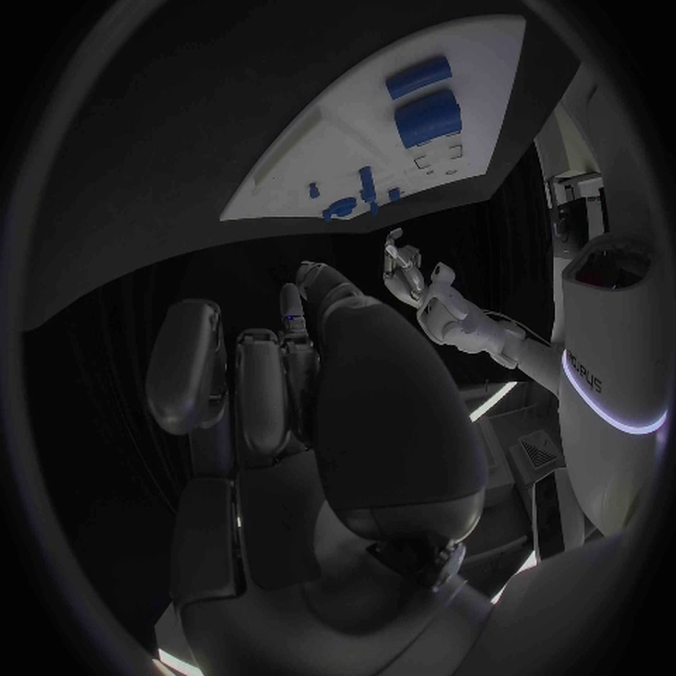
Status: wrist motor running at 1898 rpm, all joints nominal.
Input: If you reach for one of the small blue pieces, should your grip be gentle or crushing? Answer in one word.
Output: Gentle
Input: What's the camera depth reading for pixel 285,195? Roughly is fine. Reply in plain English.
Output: It's roughly 25 cm from the lens.
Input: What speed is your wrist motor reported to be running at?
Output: 1898 rpm
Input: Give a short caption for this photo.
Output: Robot hands near a pale work surface
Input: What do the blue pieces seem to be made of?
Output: Probably plastic
